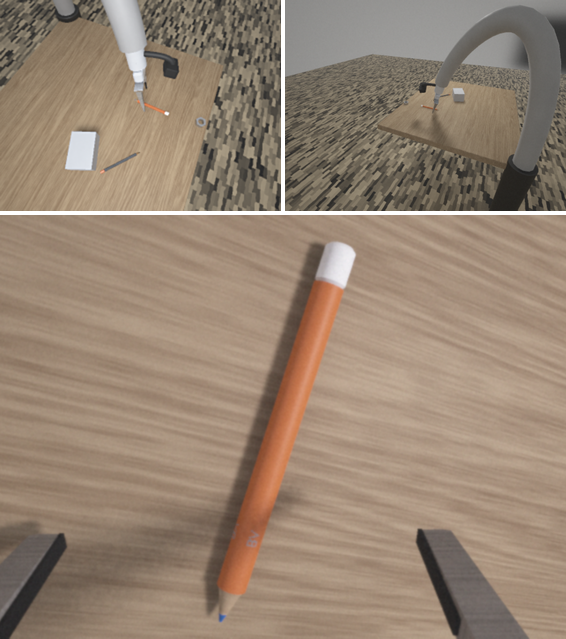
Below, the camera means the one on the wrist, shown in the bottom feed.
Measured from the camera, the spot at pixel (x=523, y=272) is 0.159m away.
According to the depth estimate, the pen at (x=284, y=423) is 0.133m from the camera.
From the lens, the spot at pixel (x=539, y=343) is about 0.166m away.
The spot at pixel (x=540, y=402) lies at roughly 0.171m from the camera.
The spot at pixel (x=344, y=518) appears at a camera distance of 0.154m.
